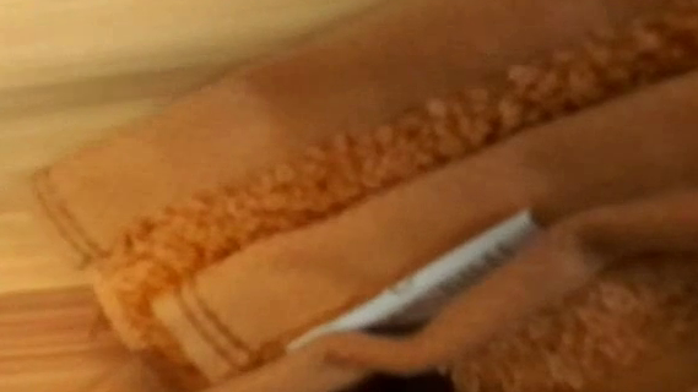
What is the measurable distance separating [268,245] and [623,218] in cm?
5.0

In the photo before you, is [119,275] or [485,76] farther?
[119,275]

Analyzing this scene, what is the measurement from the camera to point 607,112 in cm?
11.4

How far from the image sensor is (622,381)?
0.408ft

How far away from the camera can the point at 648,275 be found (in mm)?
120

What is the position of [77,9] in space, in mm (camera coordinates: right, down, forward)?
(-35, -24, 124)

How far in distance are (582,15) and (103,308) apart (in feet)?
0.271

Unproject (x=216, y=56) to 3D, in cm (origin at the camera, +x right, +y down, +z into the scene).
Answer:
(-1.7, -1.8, 12.4)

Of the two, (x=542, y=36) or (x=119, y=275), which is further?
(x=119, y=275)

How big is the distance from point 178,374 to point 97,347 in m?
0.014

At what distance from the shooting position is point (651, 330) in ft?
0.399

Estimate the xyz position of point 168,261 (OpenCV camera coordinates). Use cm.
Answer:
(-2.5, 1.0, 13.5)

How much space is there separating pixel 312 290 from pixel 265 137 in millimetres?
23

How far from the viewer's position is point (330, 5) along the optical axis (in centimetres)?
11.8

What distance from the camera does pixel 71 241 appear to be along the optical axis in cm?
13.9

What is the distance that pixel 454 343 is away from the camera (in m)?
0.125

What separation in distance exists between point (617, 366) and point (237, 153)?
61mm

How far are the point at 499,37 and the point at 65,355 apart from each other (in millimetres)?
85

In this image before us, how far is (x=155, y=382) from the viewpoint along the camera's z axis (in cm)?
14.5

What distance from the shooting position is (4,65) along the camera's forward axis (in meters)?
0.129
